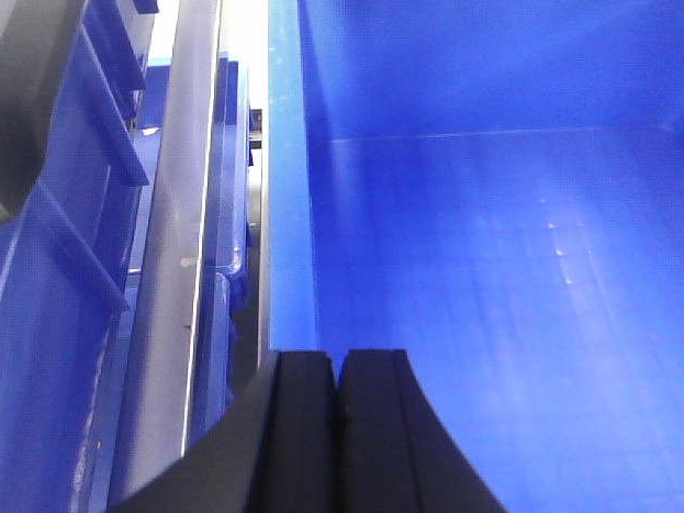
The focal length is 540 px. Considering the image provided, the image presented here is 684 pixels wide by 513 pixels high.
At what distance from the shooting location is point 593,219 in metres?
0.38

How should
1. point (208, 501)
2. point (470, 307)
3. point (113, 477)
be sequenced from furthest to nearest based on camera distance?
point (470, 307) > point (113, 477) > point (208, 501)

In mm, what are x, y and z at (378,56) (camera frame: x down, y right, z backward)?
(-128, 23, -344)

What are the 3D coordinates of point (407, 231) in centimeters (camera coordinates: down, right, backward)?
(-1.8, 4.5, -37.4)

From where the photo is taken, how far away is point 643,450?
305 mm

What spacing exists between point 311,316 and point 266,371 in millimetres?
77

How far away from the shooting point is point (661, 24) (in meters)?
0.34

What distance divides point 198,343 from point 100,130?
0.432ft

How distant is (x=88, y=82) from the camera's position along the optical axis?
0.904ft

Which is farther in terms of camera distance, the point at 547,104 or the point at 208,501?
the point at 547,104

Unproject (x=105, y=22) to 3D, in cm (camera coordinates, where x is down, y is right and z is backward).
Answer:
(-14.2, -14.3, -32.1)

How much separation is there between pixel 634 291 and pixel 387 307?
0.16 m

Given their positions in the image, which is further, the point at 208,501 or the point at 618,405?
the point at 618,405

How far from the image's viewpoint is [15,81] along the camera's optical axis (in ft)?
0.59

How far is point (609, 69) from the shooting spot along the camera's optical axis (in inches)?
14.75

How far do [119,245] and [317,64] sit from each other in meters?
0.17

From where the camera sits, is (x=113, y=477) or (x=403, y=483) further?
(x=113, y=477)

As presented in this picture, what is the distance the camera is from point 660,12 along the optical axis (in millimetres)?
334

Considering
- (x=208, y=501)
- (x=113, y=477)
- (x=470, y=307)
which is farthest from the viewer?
(x=470, y=307)

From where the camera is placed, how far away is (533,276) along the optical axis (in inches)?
14.02

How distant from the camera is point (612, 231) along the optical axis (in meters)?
0.38

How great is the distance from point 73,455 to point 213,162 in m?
0.19

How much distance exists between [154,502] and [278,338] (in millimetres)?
108
